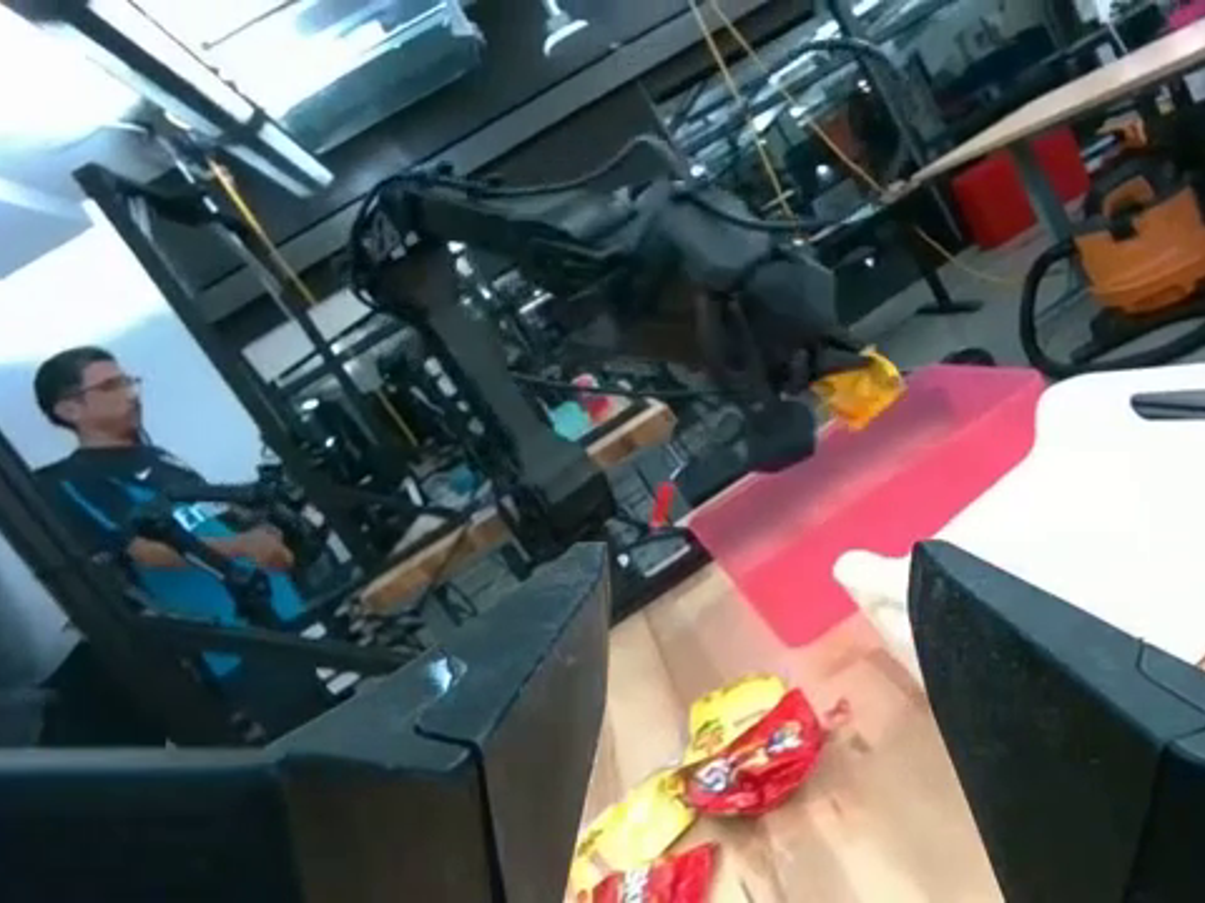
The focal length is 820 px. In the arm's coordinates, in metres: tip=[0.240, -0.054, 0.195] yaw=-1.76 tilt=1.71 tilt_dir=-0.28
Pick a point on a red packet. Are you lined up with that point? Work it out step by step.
Red packet: pixel (744, 781)
Going straight down, the gripper lands: below the picture
Error right in the picture ≈ -0.092 m
Error up in the picture ≈ 0.266 m
Picture right, in the arm's axes = (cos(yaw), sin(yaw)) = (cos(-1.76), sin(-1.76)) = (-0.188, -0.982)
Picture up, in the arm's axes = (-sin(yaw), cos(yaw)) = (0.982, -0.188)
Move = error right × picture right + error up × picture up = -0.092 × (-0.188, -0.982) + 0.266 × (0.982, -0.188) = (0.279, 0.040) m
Target = tip + move = (0.240, -0.054) + (0.279, 0.040) = (0.519, -0.014) m
Length of the move = √(0.279² + 0.040²) = 0.282 m
Lined up (within 0.02 m)? 0.282 ≥ 0.02, so no
